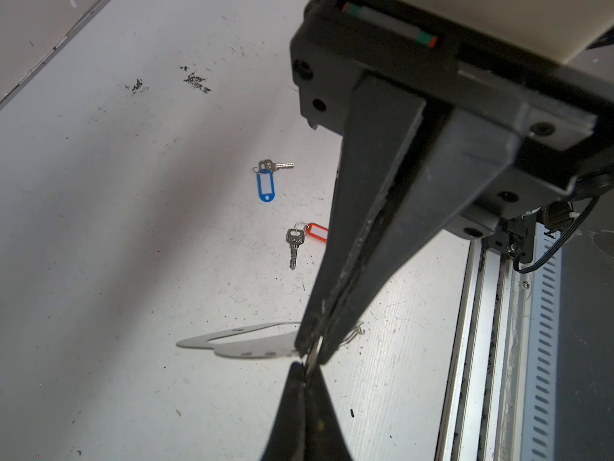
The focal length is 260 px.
The range offset of the red-orange tag located at column 317, row 231 beyond the spot at column 358, row 60 is 291 mm.
The vector from the blue tag located at column 266, row 184 to the spot at column 507, row 283 has a length of 374 mm.
The additional distance from the camera to the spot at column 112, row 164, beyond the spot at column 467, row 84, is 292 mm.
The depth at the spot at column 379, row 423 is 308 mm.
From the lens, the blue tag located at column 266, row 184 is about 380 mm away.
